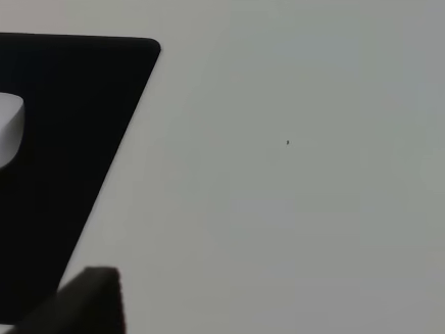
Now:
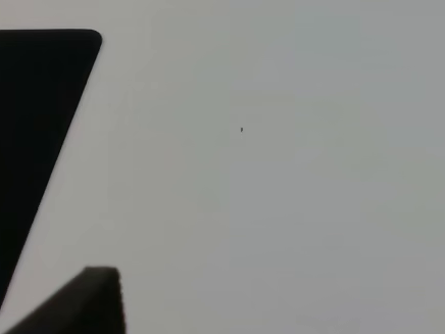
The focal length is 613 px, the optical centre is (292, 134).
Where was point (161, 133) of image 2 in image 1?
[211, 140]
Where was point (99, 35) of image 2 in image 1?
[158, 44]
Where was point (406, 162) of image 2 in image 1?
out of view
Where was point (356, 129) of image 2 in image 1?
[399, 147]
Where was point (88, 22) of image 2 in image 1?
[149, 32]
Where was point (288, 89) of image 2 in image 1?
[334, 104]
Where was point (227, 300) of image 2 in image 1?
[263, 304]
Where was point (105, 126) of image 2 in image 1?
[159, 130]
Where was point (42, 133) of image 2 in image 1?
[101, 134]
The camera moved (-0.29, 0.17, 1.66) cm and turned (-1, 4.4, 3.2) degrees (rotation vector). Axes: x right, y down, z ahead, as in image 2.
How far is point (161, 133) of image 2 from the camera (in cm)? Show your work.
In image 1: (211, 140)
Lens distortion: small
Without the rotation = (211, 140) rotated by (1, -4.4, -3.2) degrees = (163, 135)
Parallax in x = 163 - 161 = 2 px, too small to triangulate
Depth by eye ~ 49.7 cm
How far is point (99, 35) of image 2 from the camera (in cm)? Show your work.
In image 1: (158, 44)
Lens distortion: small
Without the rotation = (158, 44) rotated by (1, -4.4, -3.2) degrees = (102, 40)
Parallax in y = 40 - 35 = 5 px, too small to triangulate
Depth by eye ~ 58.5 cm
